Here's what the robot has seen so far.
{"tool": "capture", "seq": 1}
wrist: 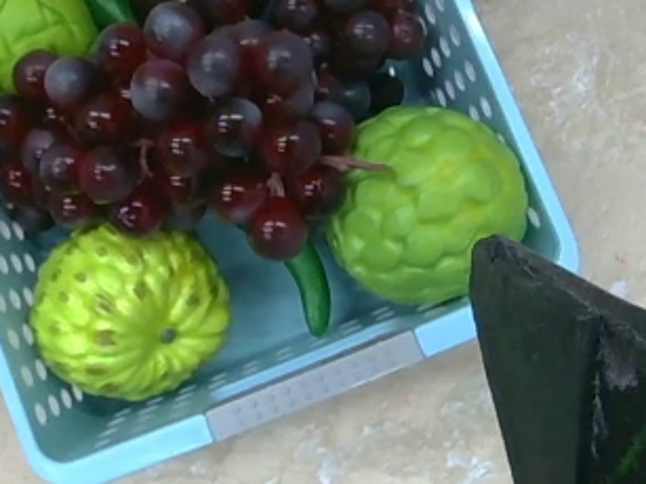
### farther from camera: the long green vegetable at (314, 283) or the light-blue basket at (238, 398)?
The long green vegetable

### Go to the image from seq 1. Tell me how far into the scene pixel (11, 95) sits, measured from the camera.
30.6 cm

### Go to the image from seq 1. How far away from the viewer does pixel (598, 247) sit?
38.7 cm

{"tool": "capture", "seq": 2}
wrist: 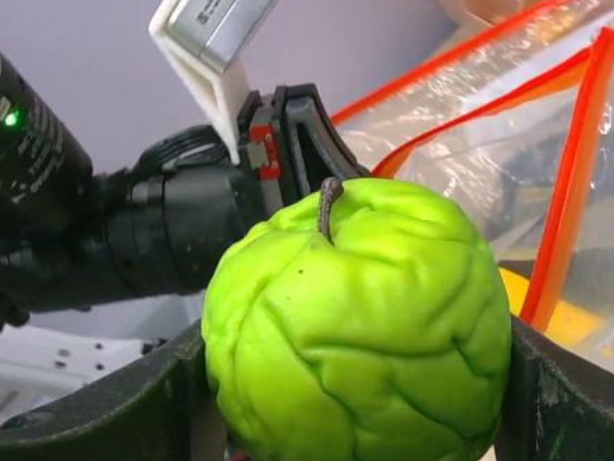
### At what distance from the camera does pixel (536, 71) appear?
38.3 cm

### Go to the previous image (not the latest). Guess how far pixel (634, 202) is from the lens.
38.8 cm

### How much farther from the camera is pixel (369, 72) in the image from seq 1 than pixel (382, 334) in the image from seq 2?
23.3 cm

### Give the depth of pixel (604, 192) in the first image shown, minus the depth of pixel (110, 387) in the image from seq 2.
29.7 cm

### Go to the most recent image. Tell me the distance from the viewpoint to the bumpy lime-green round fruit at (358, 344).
9.0 cm

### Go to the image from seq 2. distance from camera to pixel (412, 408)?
9.4 cm

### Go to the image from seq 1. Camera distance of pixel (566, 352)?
11.5 cm

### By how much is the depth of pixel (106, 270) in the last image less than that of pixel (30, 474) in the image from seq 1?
14.5 cm

